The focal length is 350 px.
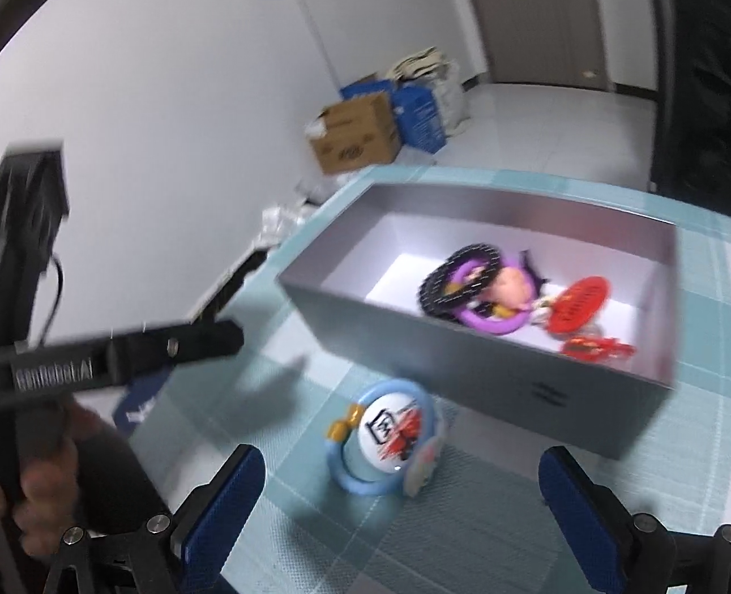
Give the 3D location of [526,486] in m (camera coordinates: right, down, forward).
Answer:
(0.066, 0.077, 0.117)

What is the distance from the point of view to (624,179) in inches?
35.17

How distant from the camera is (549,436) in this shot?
127 millimetres

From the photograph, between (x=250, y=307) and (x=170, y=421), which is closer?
(x=170, y=421)

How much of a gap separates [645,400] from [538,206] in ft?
0.373

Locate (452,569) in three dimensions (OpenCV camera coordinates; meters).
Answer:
(0.032, 0.106, 0.103)

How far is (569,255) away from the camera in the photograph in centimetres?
16.7

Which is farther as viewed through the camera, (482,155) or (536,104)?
(536,104)

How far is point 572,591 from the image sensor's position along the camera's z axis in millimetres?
77

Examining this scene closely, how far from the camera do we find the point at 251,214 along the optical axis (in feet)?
3.628

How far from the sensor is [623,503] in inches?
3.66

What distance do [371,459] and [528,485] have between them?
0.233ft

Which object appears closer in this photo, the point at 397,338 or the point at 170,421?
the point at 397,338

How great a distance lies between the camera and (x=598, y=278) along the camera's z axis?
150mm

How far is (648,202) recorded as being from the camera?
0.690 ft

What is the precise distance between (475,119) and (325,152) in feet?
2.932

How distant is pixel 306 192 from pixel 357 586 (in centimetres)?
121.5

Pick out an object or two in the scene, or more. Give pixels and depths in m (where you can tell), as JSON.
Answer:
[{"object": "red disc charm", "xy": [578, 301], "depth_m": 0.151}, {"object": "white badge", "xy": [388, 437], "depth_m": 0.150}, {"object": "black bead bracelet", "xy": [440, 284]}, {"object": "purple ring", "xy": [483, 323]}, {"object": "grey box", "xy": [451, 346], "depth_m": 0.122}]
